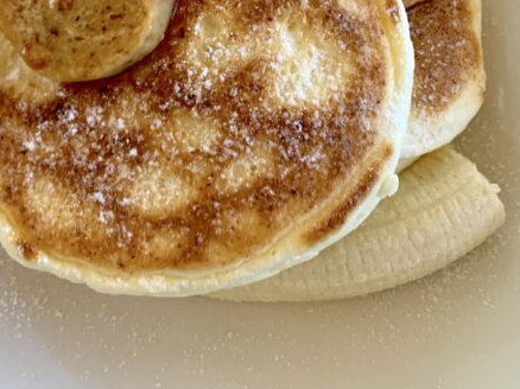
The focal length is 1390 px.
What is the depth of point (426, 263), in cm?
34.7
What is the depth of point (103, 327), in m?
0.348
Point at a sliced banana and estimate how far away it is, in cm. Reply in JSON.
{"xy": [397, 236], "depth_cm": 34.5}
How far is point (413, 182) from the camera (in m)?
0.352
